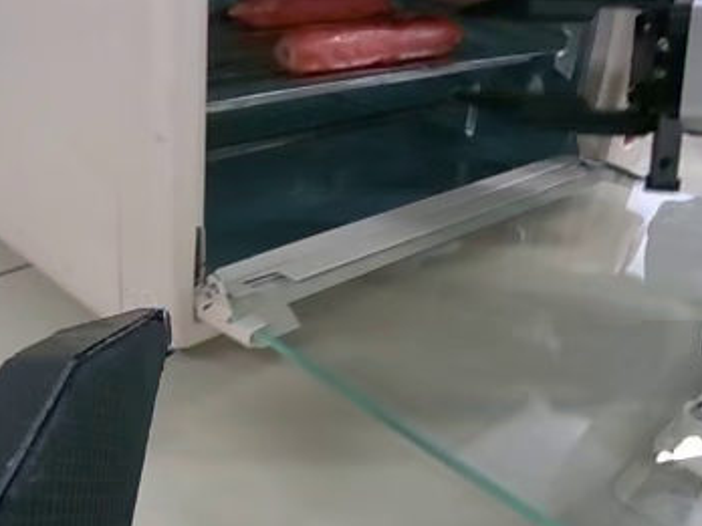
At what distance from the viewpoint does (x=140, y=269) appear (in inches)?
9.58

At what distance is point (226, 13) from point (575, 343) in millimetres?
243

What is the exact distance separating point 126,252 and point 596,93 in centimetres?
26.9

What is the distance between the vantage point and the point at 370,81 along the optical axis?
0.319 metres

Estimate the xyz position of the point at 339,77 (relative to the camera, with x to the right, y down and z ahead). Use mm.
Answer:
(-4, -71, 310)

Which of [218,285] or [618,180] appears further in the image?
[618,180]

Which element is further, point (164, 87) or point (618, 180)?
point (618, 180)

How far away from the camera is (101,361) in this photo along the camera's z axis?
0.079 m

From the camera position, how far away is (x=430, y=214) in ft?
0.946

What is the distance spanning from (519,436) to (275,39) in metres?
0.225

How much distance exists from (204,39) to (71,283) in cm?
11.0

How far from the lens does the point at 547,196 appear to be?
1.090 ft

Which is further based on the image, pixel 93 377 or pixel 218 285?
pixel 218 285

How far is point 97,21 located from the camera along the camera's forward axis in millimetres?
219

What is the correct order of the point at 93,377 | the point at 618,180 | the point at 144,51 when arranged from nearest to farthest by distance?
the point at 93,377 → the point at 144,51 → the point at 618,180

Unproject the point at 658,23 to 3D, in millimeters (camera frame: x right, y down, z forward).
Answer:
(112, -88, 288)

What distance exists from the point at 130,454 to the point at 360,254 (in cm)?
17.4

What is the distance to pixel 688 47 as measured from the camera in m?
0.268

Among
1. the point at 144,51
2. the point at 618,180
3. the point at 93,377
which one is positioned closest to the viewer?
the point at 93,377

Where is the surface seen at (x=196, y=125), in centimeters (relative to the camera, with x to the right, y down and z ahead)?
(-4.2, -3.7, 21.9)

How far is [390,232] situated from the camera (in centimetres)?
27.2

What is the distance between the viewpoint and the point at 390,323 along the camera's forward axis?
0.965 ft

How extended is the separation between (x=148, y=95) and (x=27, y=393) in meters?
0.154
